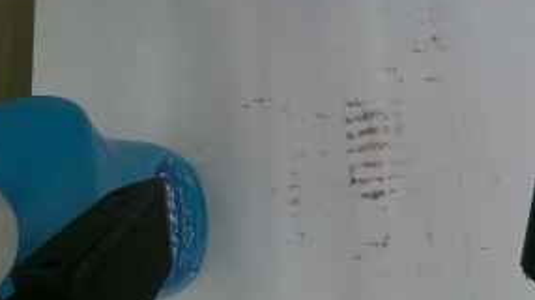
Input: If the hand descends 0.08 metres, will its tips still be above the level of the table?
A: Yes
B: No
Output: A
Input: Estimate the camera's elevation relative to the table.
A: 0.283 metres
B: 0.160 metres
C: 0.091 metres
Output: A
